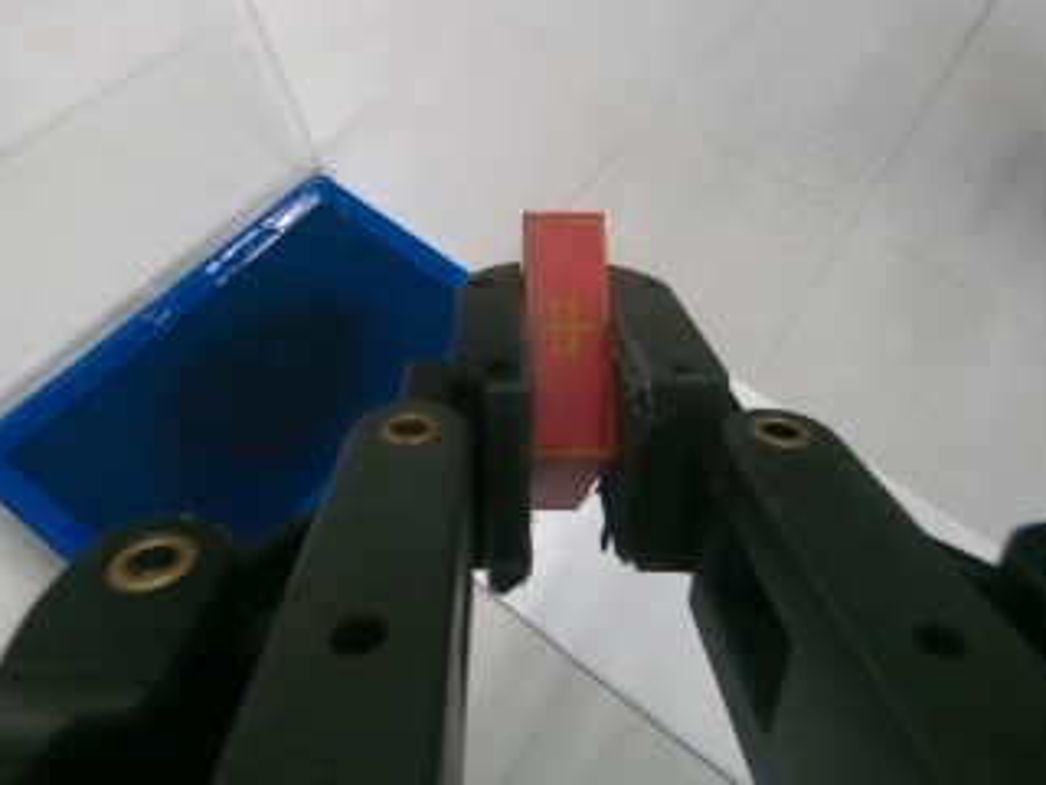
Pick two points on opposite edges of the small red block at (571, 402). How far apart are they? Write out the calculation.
Real size ≈ 4.6 cm
Opposite edges: (563, 212), (576, 510)
Apparent size = sqrt((576 - 563)^2 + (510 - 212)^2) = 298 px
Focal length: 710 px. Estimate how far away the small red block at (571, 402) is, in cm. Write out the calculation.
Distance from the camera = focal length * real size / apparent size = 710 * 4.6 / 298 = 11.0 cm
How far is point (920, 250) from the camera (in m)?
0.279
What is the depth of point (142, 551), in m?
0.064
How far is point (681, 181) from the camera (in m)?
0.279
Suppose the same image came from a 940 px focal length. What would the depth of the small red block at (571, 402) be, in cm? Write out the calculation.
Distance from the camera = focal length * real size / apparent size = 940 * 4.6 / 298 = 14.5 cm
